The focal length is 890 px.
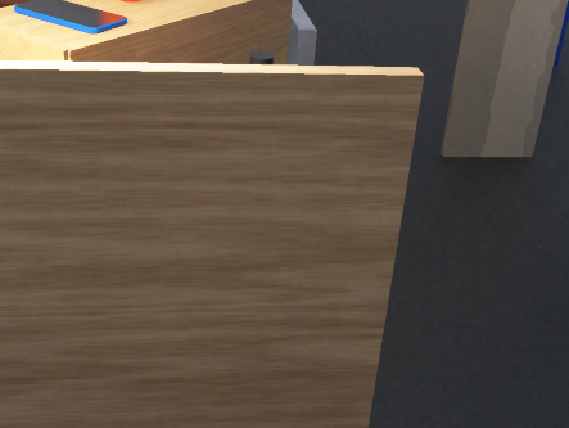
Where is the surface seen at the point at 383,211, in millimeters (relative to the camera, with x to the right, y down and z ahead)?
(87, -2, 790)

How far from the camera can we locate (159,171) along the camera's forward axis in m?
0.737

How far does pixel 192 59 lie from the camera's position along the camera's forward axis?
47.76 inches

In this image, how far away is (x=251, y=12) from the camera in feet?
4.219

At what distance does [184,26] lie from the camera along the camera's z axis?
117.6 centimetres

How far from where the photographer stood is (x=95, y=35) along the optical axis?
3.556 feet

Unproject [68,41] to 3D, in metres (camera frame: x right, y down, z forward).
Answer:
(-0.258, -0.206, 1.055)

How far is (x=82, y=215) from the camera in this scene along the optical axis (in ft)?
2.444

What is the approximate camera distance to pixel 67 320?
31.22 inches

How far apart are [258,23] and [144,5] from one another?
0.183 meters

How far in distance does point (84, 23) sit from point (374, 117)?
50.1cm

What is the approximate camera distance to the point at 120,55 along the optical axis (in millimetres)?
1096
